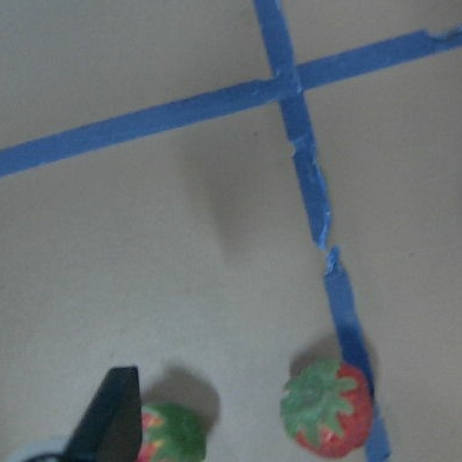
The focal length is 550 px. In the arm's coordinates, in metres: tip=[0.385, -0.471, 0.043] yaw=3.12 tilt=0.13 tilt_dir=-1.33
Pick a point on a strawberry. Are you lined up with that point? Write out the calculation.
Strawberry: pixel (325, 406)
Spot straight below the gripper: (298, 334)
Error right in the picture ~ 0.007 m
Error up in the picture ~ -0.018 m
Picture right, in the arm's axes = (cos(yaw), sin(yaw)) = (cos(3.12), sin(3.12)) = (-1.000, 0.022)
Picture up, in the arm's axes = (-sin(yaw), cos(yaw)) = (-0.022, -1.000)
Move = error right * picture right + error up * picture up = 0.007 * (-1.000, 0.022) + (-0.018) * (-0.022, -1.000) = (-0.007, 0.018) m
New position = tip + move = (0.385, -0.471) + (-0.007, 0.018) = (0.378, -0.453) m
Distance to move = sqrt((-0.007)**2 + 0.018**2) = 0.019 m
Lined up (within 0.02 m)? 0.019 < 0.02, so yes
